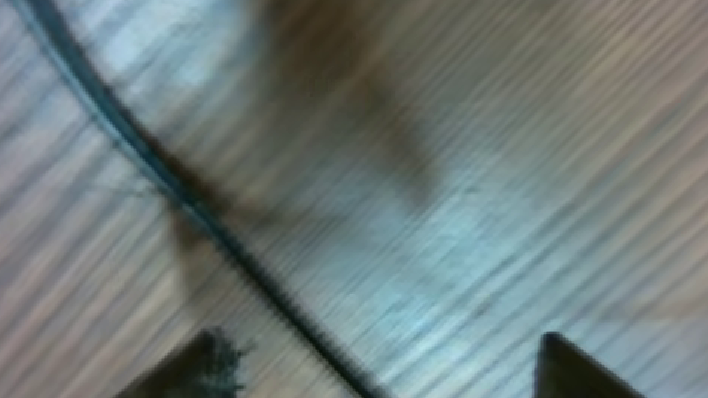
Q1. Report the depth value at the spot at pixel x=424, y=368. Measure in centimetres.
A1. Roughly 14.3 cm

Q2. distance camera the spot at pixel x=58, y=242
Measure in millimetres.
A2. Roughly 113 mm

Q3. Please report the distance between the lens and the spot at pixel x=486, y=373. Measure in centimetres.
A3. Roughly 14.7 cm

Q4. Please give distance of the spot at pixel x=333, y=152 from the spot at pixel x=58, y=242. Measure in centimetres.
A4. Roughly 6.4 cm

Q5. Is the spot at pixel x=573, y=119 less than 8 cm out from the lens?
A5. No

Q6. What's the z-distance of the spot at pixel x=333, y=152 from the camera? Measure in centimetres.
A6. Roughly 11.1 cm

